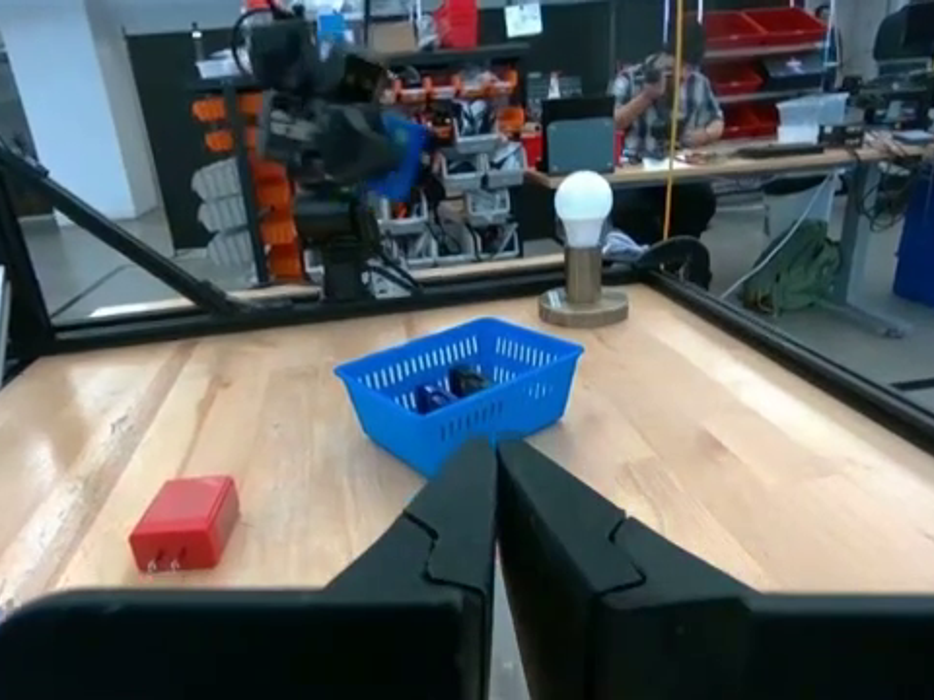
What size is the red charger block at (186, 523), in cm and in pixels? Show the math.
Physical size ≈ 5.6 cm
Opposite edges: (136, 528), (237, 520)
Size in the image = √((237 - 136)² + (528 - 520)²) = 101 px
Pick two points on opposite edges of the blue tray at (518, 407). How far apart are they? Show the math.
Physical size ≈ 16.8 cm
Opposite edges: (362, 429), (582, 350)
Size in the image = √((582 - 362)² + (429 - 350)²) = 234 px
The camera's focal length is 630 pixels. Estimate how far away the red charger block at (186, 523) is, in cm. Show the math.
Distance = focal length · physical size / size in the image = 630 · 5.6 / 101 = 34.9 cm
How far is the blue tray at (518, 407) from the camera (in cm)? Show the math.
Distance = focal length · physical size / size in the image = 630 · 16.8 / 234 = 45.2 cm
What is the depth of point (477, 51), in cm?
209.7
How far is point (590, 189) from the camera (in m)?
0.627
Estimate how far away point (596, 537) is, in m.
0.068
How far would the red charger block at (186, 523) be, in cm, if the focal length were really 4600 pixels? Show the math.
Distance = focal length · physical size / size in the image = 4600 · 5.6 / 101 = 255.0 cm
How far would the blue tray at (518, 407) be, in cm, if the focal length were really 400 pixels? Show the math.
Distance = focal length · physical size / size in the image = 400 · 16.8 / 234 = 28.7 cm
